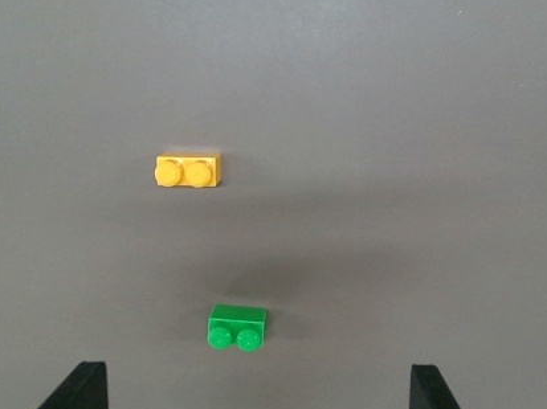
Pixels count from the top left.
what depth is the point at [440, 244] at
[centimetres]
Approximately 58.8 cm.
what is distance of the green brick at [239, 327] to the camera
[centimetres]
I'd estimate 58.0 cm.
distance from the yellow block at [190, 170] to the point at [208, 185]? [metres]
About 0.027 m apart.
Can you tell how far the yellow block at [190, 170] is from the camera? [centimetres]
Estimated at 53.7 cm.
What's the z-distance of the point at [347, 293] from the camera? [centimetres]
Approximately 60.7 cm.
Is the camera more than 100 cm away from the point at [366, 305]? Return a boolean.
false
